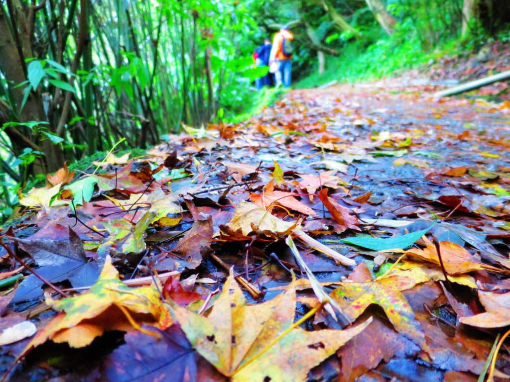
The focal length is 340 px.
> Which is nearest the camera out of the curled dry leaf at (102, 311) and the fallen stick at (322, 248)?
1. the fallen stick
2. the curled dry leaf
2
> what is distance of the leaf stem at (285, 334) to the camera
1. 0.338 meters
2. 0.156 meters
2
